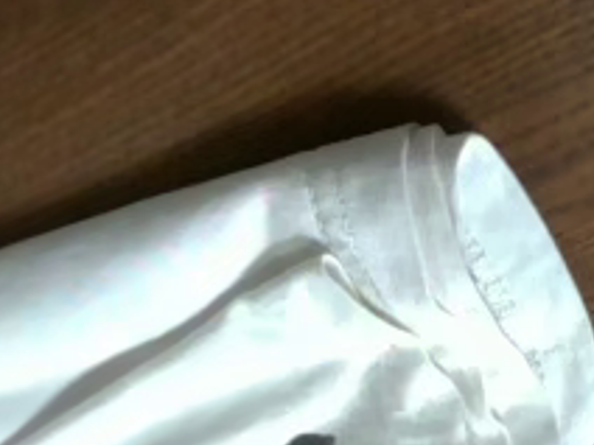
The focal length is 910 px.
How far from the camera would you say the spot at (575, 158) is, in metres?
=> 0.173 metres.
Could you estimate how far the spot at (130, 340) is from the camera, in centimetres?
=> The depth is 20.7 centimetres.
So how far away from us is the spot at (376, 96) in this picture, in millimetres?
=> It's roughly 176 millimetres from the lens.
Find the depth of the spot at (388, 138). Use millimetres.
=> I'd estimate 176 millimetres.
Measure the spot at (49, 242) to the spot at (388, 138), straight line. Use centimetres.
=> approx 7.8 centimetres
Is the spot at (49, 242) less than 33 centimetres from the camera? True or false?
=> true
